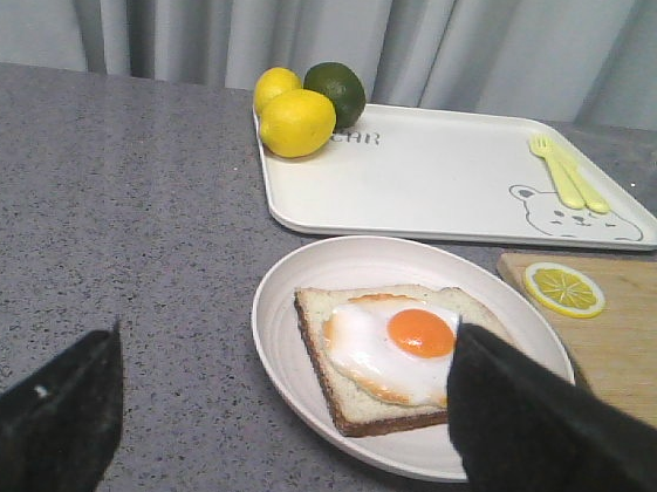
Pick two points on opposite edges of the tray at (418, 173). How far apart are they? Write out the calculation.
Real size ~ 37.6 cm
Edge pixels: (261, 164), (616, 183)
Size in the image = sqrt((616 - 261)**2 + (183 - 164)**2) = 356 px
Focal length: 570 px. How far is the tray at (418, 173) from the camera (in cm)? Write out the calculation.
Depth = focal length * real size / size in the image = 570 * 37.6 / 356 = 60.2 cm
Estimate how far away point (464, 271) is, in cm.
42.1
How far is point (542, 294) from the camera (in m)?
0.423
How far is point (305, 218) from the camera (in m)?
0.493
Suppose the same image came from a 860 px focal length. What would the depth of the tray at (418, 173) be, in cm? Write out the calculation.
Depth = focal length * real size / size in the image = 860 * 37.6 / 356 = 90.8 cm
